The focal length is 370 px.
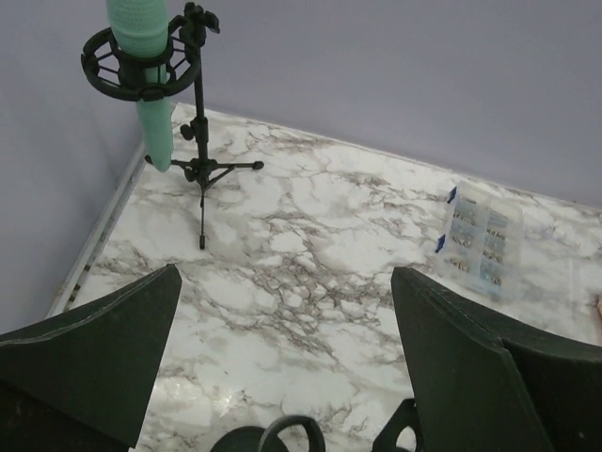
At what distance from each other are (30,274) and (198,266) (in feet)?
0.680

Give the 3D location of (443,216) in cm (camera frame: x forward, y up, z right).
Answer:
(69.8, 2.7, 26.6)

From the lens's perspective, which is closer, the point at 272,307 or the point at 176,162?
the point at 272,307

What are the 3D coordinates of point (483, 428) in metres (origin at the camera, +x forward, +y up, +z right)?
(0.077, -0.042, 0.038)

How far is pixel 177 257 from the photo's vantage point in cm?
55.4

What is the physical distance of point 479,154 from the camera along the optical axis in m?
0.728

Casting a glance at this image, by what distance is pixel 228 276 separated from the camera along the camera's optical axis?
555mm

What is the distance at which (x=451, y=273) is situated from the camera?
2.058 feet

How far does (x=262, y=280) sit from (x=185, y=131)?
0.240 metres

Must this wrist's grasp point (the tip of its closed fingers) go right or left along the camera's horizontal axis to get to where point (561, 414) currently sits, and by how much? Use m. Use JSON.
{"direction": "right", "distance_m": 0.047}

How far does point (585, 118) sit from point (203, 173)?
648 mm

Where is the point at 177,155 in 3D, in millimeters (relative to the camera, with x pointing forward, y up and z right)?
(649, 132, -223)

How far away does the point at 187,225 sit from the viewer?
0.584m

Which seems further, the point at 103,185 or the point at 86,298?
the point at 103,185

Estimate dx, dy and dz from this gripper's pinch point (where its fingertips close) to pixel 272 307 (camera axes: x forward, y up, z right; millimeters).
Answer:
(394, -94, -40)

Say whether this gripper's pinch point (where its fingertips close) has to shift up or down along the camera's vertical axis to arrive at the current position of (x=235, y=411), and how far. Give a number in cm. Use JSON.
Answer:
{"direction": "down", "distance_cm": 21.2}

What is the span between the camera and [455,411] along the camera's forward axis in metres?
0.090

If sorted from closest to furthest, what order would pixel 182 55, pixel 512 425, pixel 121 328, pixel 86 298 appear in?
pixel 512 425 → pixel 121 328 → pixel 182 55 → pixel 86 298

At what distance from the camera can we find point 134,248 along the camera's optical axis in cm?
54.8

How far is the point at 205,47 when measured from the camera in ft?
2.039

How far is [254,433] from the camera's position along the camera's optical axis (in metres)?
0.447

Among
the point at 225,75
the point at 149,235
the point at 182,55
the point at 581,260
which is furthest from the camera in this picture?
the point at 581,260

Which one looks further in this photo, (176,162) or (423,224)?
(423,224)

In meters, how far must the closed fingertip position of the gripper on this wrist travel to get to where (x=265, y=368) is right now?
0.391

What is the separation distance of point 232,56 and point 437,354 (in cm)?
64.2

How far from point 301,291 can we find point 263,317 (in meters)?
0.071

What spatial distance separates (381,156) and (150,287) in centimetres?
67.8
